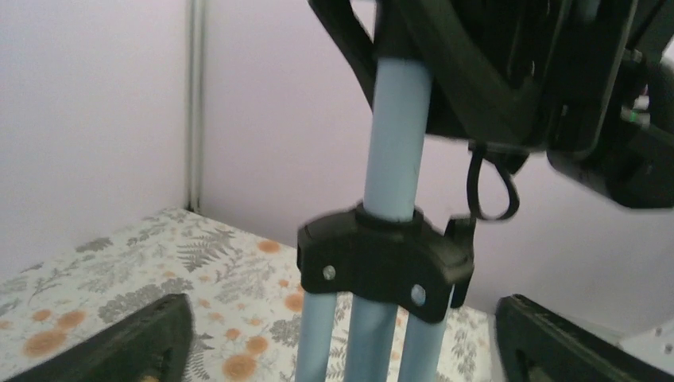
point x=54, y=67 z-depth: 48.9 cm
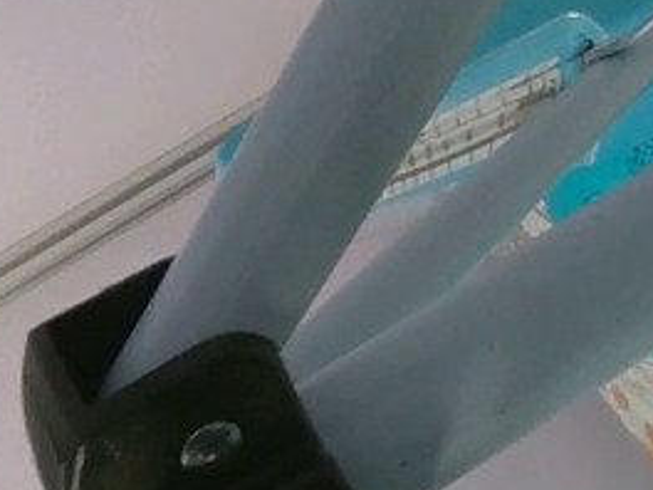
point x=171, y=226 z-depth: 91.0 cm
